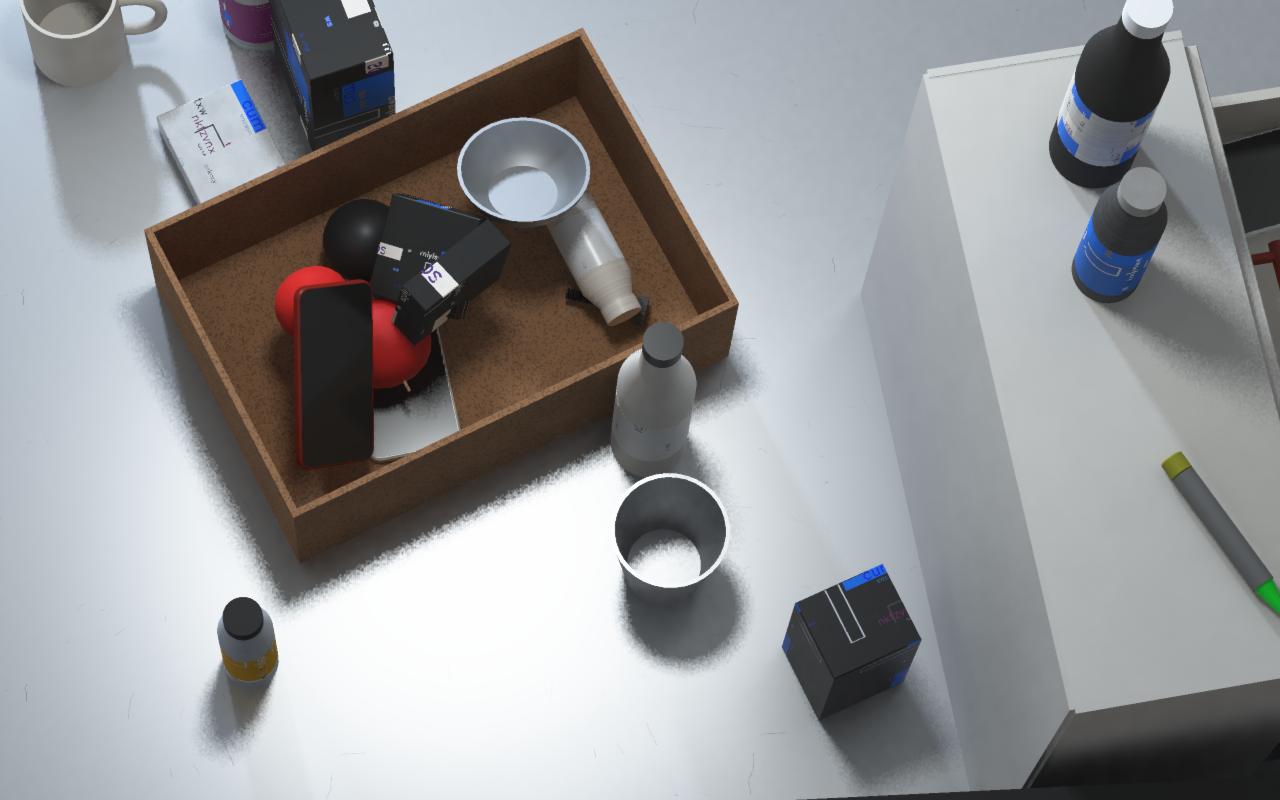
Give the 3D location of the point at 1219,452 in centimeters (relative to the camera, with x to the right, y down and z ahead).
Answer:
(39.1, 3.5, 253.7)

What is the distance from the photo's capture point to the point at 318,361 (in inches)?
112.98

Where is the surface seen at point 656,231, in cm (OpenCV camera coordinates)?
(1.3, -13.5, 301.3)

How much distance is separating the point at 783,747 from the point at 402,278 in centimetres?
46.7

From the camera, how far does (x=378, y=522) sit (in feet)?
9.624

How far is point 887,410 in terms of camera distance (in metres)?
2.986

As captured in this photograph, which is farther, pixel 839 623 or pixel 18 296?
pixel 18 296

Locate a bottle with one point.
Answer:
(1121, 236)

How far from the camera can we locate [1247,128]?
2.790 meters

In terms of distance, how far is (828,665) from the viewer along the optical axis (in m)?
2.791

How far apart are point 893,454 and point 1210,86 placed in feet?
1.382

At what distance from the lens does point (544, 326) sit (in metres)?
2.999

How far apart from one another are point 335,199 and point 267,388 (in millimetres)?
164

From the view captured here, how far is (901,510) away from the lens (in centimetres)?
296.5

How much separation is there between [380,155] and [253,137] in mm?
114

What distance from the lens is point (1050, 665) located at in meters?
2.511
